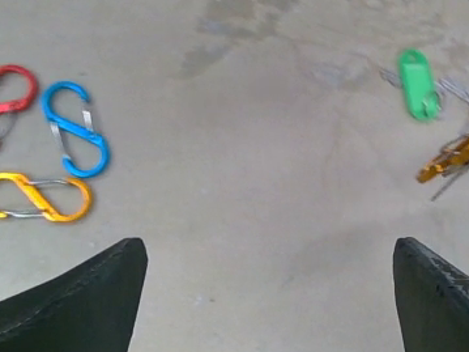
To swap the places of the blue carabiner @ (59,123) and the green-tagged key @ (416,73), which way in the image must the blue carabiner move, left or right?
Right.

In a left-right flipped copy of this picture, which side would the blue carabiner be on relative to the green-tagged key @ (416,73), left or right?
Right.

